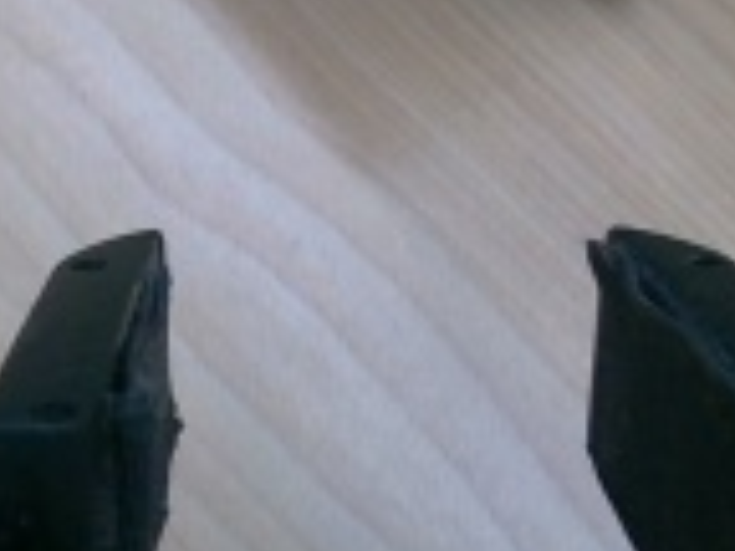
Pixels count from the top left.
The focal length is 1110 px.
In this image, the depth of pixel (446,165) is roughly 19.8 cm.
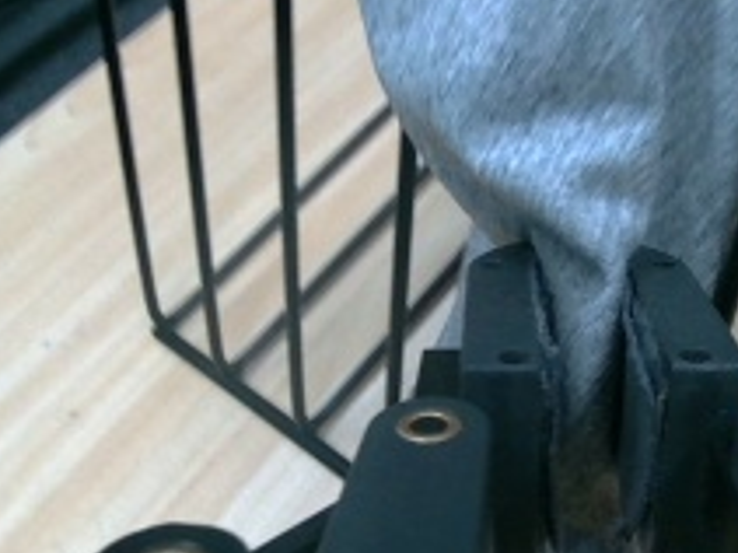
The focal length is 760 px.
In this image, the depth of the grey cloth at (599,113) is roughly 9.5 cm.
